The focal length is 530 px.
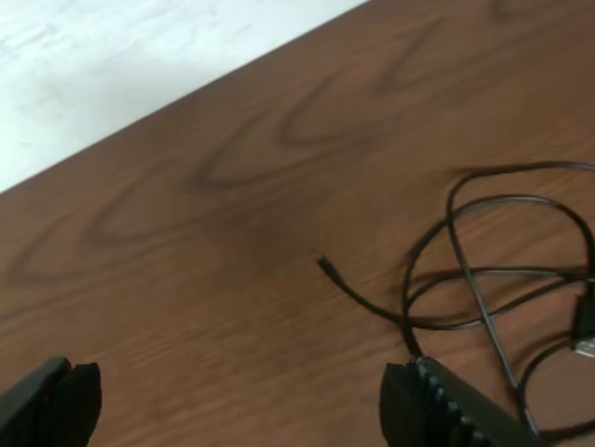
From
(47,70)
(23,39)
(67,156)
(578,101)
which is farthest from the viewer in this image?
(67,156)

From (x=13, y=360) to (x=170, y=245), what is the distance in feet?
0.565

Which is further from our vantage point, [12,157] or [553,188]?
[12,157]

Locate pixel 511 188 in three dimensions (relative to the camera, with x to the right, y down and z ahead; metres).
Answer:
(0.174, -0.029, 0.451)

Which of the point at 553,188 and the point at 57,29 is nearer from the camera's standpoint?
the point at 57,29

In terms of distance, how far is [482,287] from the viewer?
1.381 ft

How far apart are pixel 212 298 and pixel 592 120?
35.4cm

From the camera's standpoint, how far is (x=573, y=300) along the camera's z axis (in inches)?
16.07

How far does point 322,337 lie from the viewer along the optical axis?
42.0 centimetres

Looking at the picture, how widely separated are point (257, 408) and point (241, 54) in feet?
1.115

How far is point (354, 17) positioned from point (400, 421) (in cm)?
51.8

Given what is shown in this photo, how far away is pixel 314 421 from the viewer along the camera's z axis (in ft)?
1.299

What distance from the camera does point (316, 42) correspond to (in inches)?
21.39

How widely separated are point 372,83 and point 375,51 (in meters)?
0.040

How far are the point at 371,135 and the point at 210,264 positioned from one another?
0.187 meters

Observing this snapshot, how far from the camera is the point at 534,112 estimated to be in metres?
0.477

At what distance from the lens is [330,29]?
1.796ft

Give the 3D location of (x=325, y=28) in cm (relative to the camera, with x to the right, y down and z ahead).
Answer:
(2.9, -20.5, 55.0)

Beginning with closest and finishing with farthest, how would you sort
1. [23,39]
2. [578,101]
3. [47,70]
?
[23,39] < [47,70] < [578,101]

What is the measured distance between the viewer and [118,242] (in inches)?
18.90

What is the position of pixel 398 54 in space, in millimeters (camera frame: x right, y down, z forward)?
(98, -166, 523)

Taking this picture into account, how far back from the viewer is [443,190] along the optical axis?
1.503 ft

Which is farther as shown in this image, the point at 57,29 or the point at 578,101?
the point at 578,101
